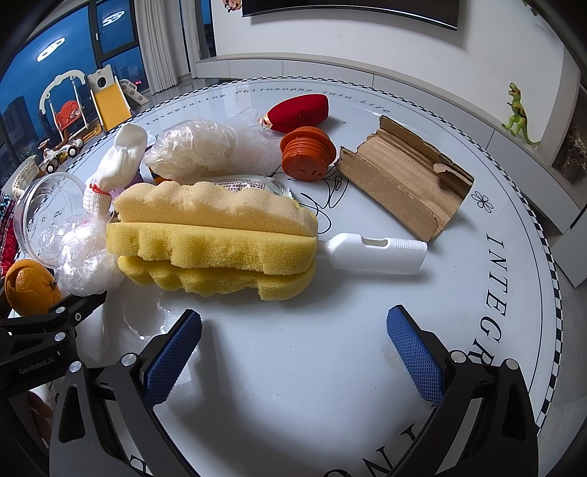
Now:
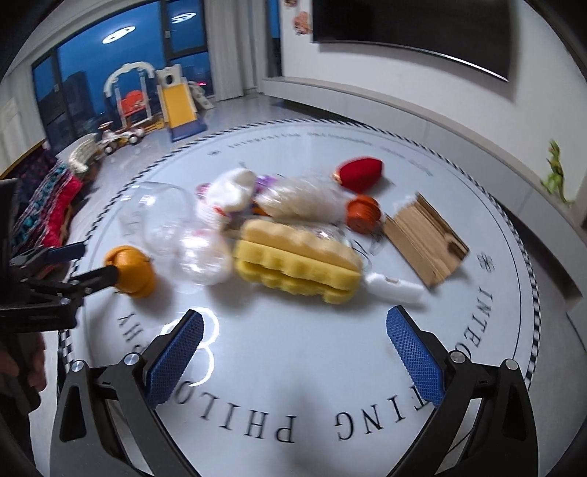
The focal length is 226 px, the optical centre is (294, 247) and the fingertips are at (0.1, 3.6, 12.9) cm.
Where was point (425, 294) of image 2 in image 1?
[422, 253]
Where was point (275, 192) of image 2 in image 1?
[165, 140]
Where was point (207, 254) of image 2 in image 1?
[86, 249]
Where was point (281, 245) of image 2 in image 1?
[164, 215]
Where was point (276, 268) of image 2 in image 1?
[160, 258]
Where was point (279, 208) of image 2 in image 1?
[173, 162]
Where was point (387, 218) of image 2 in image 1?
[345, 152]
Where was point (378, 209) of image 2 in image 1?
[329, 141]
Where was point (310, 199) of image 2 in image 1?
[219, 140]
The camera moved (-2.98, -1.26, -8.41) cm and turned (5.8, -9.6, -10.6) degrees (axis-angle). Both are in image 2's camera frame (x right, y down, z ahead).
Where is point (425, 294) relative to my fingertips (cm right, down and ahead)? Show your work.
Same point in image 1: (422, 253)
Lens distortion: too large to triangulate
Depth ≈ 20.4 cm
Right of the camera ≈ 13.6 cm
Down from the camera ≈ 4.9 cm
Offset = (right, down, depth) - fingertips = (13.6, 4.9, 20.4) - (0.1, 3.6, 12.9) = (13.5, 1.3, 7.5) cm
Between the fingers? no
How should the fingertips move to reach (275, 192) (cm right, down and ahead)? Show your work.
Same point in image 1: (165, 140)
Lens distortion: too large to triangulate
Depth ≈ 21.7 cm
Right of the camera = (x - centre x) * depth / focal length = (275 - 294) * 21.7 / 226 = -1.8 cm
Down from the camera = (y - centre y) * depth / focal length = (192 - 247) * 21.7 / 226 = -5.3 cm
Offset = (right, down, depth) - fingertips = (-1.8, -5.3, 21.7) - (0.1, 3.6, 12.9) = (-1.9, -8.9, 8.8) cm
Between the fingers? no
